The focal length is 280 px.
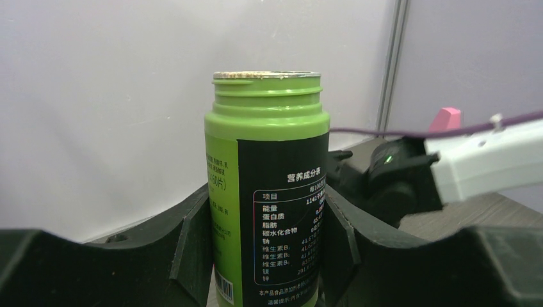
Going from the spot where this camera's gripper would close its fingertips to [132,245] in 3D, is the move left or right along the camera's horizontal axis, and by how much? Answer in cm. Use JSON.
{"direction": "left", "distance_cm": 2.8}

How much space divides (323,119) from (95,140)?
0.609 meters

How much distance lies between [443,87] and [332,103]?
0.314 m

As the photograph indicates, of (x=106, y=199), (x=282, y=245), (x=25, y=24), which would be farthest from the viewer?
(x=106, y=199)

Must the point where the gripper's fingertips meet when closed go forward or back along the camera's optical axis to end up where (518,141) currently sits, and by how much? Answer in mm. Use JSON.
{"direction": "forward", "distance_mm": 77}

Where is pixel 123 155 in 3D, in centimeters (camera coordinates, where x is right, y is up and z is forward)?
(-32.8, -0.4, 61.1)

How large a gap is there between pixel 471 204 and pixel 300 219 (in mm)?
754

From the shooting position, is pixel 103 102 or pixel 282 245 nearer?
pixel 282 245

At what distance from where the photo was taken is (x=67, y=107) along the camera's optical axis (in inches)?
20.67

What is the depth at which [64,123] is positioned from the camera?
0.533 meters

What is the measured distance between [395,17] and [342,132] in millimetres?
383

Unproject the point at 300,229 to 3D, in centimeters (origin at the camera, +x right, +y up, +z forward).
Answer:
(1.1, -2.9, 10.4)

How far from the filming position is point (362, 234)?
0.077m

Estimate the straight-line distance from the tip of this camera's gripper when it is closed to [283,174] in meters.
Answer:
0.055

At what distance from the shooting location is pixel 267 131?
0.299 ft

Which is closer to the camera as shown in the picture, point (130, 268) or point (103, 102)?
point (130, 268)

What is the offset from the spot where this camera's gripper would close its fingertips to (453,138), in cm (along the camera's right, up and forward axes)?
(18.0, 3.3, 11.6)

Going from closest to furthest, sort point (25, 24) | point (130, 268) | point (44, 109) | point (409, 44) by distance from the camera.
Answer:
point (130, 268)
point (25, 24)
point (44, 109)
point (409, 44)

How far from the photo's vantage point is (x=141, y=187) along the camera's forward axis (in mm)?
661

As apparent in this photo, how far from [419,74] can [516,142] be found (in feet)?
2.287

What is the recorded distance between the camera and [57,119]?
52.4 cm

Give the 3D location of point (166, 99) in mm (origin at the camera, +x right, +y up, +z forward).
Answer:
(-232, 120, 608)

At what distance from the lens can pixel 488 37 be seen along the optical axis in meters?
0.660

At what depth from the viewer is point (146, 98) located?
0.587 meters

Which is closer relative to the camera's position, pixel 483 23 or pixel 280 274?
pixel 280 274

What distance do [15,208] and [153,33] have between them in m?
0.448

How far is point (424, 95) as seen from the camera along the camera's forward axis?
2.759 ft
